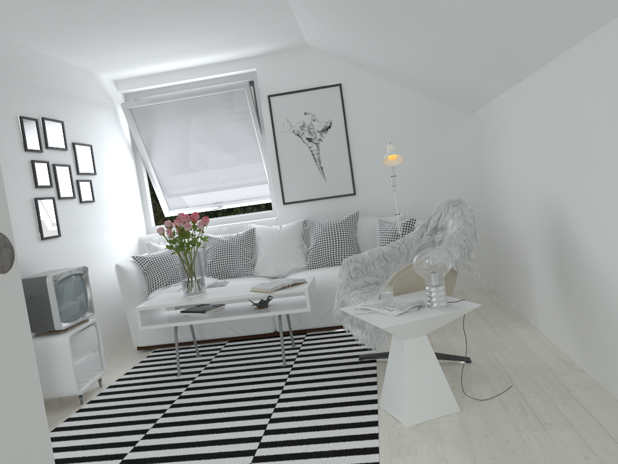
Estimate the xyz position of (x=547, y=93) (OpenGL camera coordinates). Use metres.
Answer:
(1.27, 0.74, -2.85)

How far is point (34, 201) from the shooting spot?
3.82 metres

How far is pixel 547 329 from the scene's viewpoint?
3.41m

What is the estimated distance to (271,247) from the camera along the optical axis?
4792 mm

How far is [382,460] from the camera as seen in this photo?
7.26 feet

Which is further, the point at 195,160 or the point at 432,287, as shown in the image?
the point at 195,160

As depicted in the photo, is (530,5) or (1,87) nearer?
(530,5)

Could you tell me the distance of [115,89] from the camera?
532cm

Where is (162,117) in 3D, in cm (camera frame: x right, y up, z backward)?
(-146, 114, -534)

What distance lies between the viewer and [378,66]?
15.2 feet

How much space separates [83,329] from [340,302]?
1.72 metres

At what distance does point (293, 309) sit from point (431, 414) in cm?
131

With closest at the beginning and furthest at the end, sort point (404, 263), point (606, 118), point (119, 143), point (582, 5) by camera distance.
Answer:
point (582, 5) → point (606, 118) → point (404, 263) → point (119, 143)

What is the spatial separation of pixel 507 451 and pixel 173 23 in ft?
11.4

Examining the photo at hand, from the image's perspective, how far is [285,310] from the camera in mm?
3576

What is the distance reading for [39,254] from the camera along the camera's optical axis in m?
3.81

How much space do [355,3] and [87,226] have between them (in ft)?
9.26

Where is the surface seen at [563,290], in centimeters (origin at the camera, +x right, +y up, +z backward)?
(143, -33, -300)

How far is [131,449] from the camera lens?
2.64 m

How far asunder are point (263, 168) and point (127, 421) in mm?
3188

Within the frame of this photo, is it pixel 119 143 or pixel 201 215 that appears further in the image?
pixel 201 215

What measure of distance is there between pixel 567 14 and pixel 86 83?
4027mm

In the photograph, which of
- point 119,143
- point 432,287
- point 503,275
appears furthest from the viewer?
point 119,143
